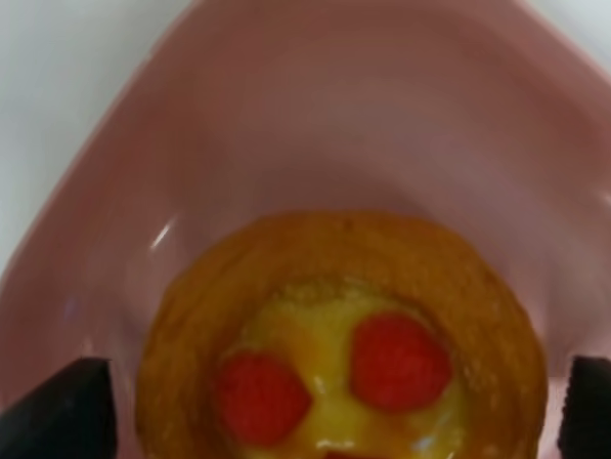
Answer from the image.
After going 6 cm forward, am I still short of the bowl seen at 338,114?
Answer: No.
